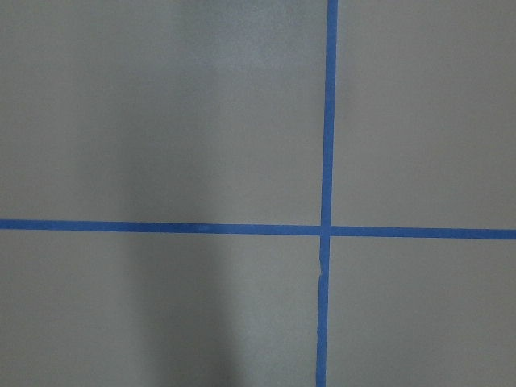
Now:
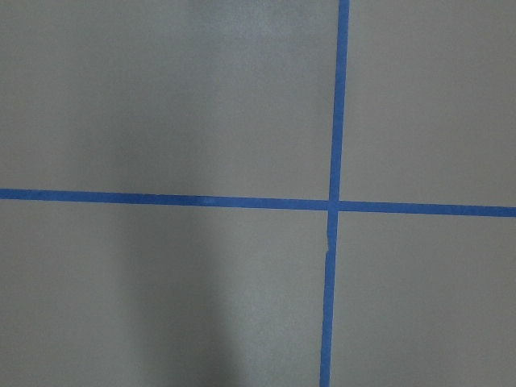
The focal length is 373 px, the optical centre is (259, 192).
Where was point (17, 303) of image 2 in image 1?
[20, 329]
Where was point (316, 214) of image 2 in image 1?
[308, 240]
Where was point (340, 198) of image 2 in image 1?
[332, 224]
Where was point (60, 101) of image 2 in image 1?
[59, 135]
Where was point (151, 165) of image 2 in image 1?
[148, 195]
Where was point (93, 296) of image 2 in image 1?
[93, 321]
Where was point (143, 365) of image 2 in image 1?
out of view
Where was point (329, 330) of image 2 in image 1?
[323, 352]
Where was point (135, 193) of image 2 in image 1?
[133, 221]
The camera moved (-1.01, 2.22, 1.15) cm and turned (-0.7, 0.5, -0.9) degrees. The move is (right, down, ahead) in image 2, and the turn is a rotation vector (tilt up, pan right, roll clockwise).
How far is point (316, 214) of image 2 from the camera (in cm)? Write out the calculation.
Same point in image 1: (308, 240)
Lens distortion: small
With the camera's turn undone = (308, 240) rotated by (0.7, -0.5, 0.9) degrees = (304, 236)
Parallax in y = 236 - 214 = 22 px
Pixels from centre = 236 - 192 = 44 px
Depth = (focal length · move down - pixels from centre · move ahead) / parallax = (373 · 2.22 - 44 · 1.15) / 22 = (828.06 - 50.6) / 22 = 777.46 / 22 = 35.3 cm
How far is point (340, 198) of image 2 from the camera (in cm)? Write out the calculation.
Same point in image 1: (332, 224)
Lens distortion: small
With the camera's turn undone = (332, 224) rotated by (0.7, -0.5, 0.9) degrees = (328, 220)
Parallax in y = 220 - 198 = 22 px
Pixels from centre = 220 - 192 = 28 px
Depth = (focal length · move down - pixels from centre · move ahead) / parallax = (373 · 2.22 - 28 · 1.15) / 22 = (828.06 - 32.2) / 22 = 795.86 / 22 = 36.2 cm
